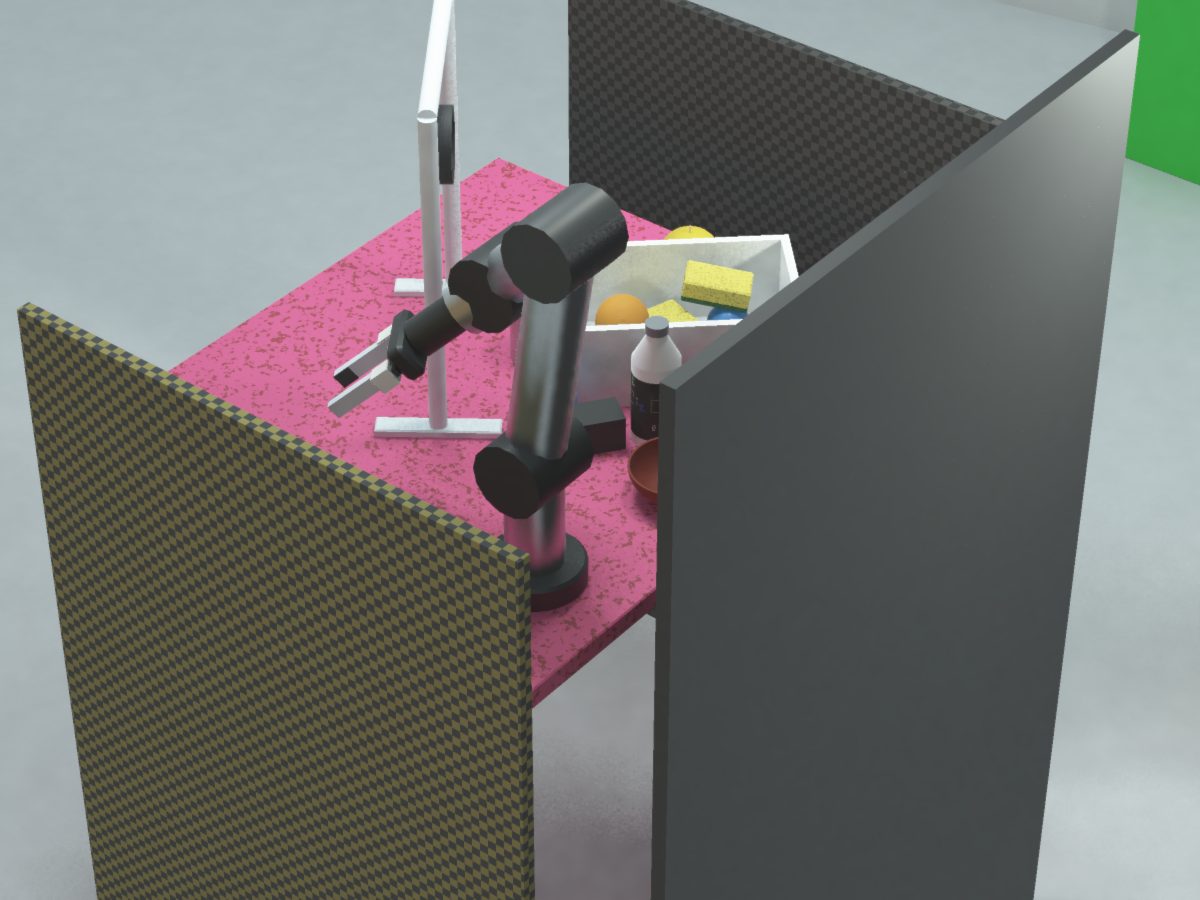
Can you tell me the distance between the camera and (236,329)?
405.1cm

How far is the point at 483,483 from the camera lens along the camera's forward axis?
3.522 m

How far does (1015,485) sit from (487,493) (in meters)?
0.708

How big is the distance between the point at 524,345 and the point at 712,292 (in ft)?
2.008

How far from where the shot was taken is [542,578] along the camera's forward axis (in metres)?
3.584

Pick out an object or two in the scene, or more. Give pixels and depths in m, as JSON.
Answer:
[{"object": "bottle", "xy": [647, 375], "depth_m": 3.773}, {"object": "sponge", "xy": [717, 286], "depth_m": 3.945}]

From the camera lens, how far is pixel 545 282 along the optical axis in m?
3.288

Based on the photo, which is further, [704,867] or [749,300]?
[749,300]

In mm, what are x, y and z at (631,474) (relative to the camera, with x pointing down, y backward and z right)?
(30, -3733, 38)

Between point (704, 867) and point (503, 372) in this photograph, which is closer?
point (704, 867)

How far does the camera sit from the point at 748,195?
14.334ft

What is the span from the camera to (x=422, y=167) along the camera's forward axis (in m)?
3.625

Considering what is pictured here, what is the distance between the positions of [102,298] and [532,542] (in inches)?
92.02

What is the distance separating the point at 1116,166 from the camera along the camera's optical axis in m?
3.689

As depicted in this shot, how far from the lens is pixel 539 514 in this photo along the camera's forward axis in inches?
139.05

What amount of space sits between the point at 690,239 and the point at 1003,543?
0.574 m

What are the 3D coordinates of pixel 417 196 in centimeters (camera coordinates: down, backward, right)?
(-49.5, -598.4, -35.7)

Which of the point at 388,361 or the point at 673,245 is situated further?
the point at 673,245
